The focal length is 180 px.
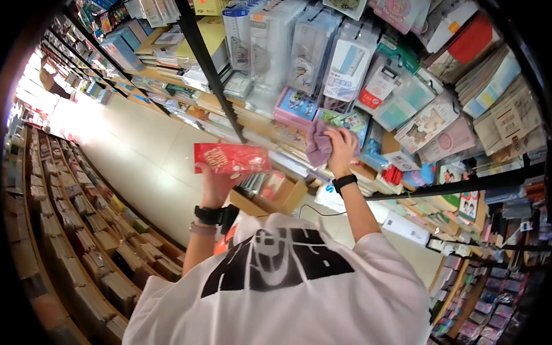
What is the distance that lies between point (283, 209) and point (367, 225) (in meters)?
0.809

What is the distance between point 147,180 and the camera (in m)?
1.423

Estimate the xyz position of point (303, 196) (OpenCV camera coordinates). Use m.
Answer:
(0.206, 0.180, 1.339)

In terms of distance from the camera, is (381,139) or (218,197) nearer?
(218,197)

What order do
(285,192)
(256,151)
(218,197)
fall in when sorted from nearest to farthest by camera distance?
(218,197) < (256,151) < (285,192)

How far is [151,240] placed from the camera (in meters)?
1.091

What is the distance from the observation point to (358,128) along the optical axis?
1.943 feet

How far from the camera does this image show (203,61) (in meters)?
0.450

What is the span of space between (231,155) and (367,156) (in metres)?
0.447

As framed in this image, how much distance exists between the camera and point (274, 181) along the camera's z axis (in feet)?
4.150

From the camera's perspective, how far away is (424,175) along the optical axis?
0.501 m

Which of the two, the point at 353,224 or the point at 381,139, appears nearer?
the point at 353,224

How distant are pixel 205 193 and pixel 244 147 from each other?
153mm

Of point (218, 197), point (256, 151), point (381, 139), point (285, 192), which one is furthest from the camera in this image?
point (285, 192)

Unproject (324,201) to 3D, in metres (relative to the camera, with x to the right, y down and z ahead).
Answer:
(0.331, 0.195, 1.216)

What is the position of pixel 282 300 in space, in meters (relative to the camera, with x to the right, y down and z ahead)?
(0.006, 0.143, 0.169)

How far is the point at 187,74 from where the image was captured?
61.5 centimetres

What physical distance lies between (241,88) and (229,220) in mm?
467

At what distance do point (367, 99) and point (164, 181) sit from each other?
1.619m

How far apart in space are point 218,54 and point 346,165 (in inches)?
22.13

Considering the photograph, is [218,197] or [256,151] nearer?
[218,197]

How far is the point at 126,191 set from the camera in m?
1.454

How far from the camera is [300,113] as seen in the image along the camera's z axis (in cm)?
57.0
